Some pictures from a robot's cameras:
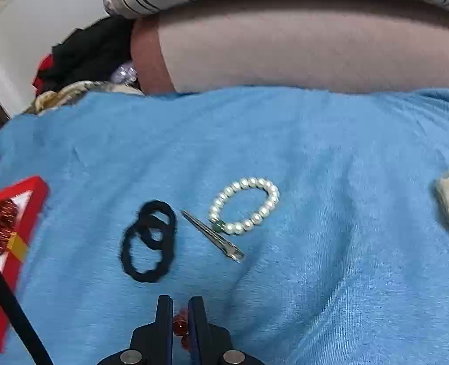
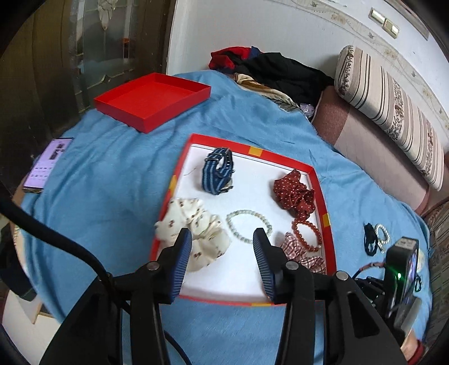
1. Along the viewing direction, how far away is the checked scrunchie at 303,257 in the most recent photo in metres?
Approximately 0.209 m.
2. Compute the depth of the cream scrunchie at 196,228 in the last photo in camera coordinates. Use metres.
Approximately 0.191 m.
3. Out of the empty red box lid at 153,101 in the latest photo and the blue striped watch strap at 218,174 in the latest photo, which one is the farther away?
The empty red box lid.
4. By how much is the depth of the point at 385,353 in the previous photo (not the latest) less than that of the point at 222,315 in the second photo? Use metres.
0.030 m.
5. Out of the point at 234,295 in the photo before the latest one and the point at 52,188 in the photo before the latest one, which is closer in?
The point at 234,295 in the photo before the latest one.
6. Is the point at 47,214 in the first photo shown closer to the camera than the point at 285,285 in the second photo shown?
No.
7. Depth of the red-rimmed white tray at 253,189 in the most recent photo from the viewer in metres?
Approximately 0.285 m.
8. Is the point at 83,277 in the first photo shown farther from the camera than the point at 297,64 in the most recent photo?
No.
